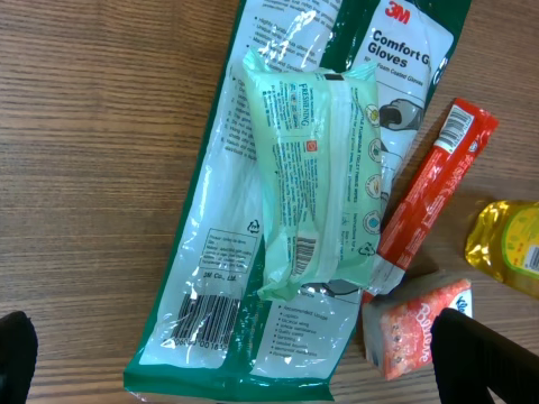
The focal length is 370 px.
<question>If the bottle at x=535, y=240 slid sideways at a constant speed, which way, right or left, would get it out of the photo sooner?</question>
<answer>right</answer>
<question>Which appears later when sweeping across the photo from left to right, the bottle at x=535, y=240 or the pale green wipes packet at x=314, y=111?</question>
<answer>the bottle</answer>
